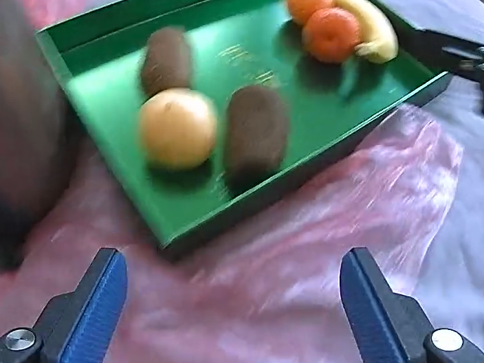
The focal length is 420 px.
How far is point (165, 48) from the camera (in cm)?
30.4
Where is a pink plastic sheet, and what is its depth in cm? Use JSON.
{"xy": [233, 355], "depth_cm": 19.5}
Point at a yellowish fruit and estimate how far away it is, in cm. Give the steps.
Position in the image: (176, 119)
Edges: (178, 89), (178, 169)
Apparent size = 169 − 89 = 80 px
Real size ≈ 5.1 cm
Distance from the camera = focal length × real size / apparent size = 420 × 5.1 / 80 = 26.8 cm
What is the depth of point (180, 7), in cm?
38.6
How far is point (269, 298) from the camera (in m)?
0.216
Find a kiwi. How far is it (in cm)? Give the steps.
Position in the image: (168, 60)
Edges: (141, 65), (191, 54)
Apparent size = √((191 − 141)² + (65 − 54)²) = 51 px
Real size ≈ 3.8 cm
Distance from the camera = focal length × real size / apparent size = 420 × 3.8 / 51 = 31.3 cm
